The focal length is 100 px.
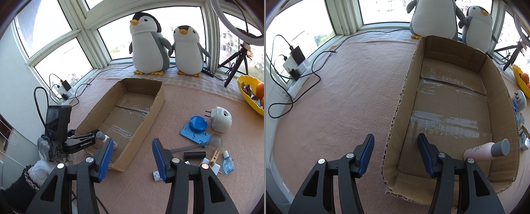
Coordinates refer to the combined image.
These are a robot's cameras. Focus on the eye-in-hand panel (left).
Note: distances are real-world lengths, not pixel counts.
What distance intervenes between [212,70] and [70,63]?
2.713 ft

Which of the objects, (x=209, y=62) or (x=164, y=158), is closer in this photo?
(x=164, y=158)

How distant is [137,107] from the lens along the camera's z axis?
0.323m

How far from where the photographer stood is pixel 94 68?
2.305 ft

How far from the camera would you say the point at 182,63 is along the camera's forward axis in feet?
1.113

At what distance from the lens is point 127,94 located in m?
0.382

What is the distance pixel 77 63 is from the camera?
23.02 inches

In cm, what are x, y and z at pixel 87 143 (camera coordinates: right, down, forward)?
(-10.4, 6.7, 21.1)

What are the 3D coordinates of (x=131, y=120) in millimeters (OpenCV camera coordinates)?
(-3, 17, 301)

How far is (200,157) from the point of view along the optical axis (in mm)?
169

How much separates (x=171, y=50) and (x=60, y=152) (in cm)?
48.6

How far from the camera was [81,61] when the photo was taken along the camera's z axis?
0.604 metres

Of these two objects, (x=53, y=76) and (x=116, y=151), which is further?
(x=53, y=76)

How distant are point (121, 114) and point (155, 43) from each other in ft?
1.033

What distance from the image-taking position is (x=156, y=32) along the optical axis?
12.03 inches

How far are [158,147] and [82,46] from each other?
79.2 cm

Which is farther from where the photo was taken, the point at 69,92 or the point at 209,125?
the point at 69,92
